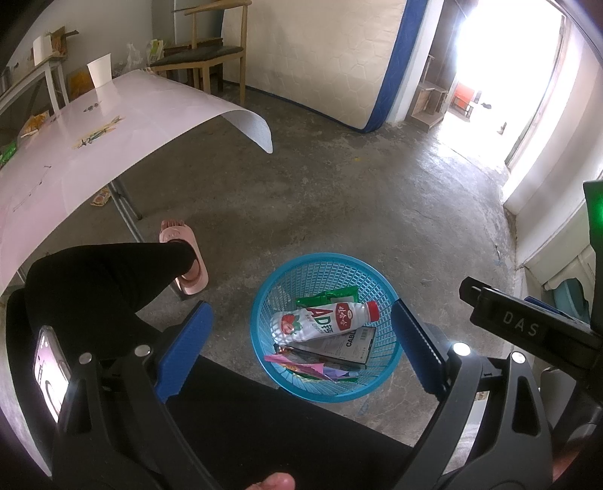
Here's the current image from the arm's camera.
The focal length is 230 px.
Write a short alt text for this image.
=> A blue plastic basket holding a white bottle and other small items sits on a concrete floor beside a seated person.
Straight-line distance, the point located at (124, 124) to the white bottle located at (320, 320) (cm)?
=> 38.8 centimetres
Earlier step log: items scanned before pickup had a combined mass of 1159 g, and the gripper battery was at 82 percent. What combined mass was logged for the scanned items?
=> 1159 g
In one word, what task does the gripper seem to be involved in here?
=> Tidying
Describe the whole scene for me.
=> A person in black trousers and pink sandals sits in a room with a bare grey floor, with a phone resting on one leg. A blue basket holding a white bottle with a red cap and some packets is on the floor in front of them, between the arms of a gripper. A pale-topped table and a wooden chair are on the left, and bright light comes through an opening at the upper right.
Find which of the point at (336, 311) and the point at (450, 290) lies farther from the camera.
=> The point at (450, 290)
